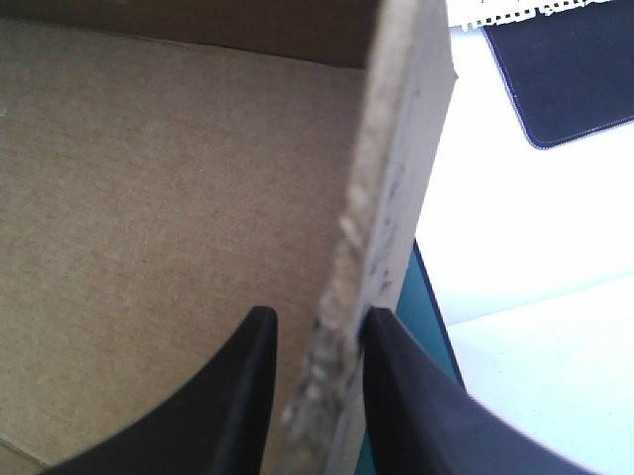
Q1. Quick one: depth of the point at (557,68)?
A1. 33.6 cm.

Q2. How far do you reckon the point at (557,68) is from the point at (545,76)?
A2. 1.0 cm.

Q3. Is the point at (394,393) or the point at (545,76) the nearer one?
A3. The point at (394,393).

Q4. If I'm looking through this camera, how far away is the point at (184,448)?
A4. 6.4 cm.

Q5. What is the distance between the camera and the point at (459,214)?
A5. 33.5 cm.

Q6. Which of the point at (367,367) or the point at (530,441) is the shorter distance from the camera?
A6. The point at (530,441).

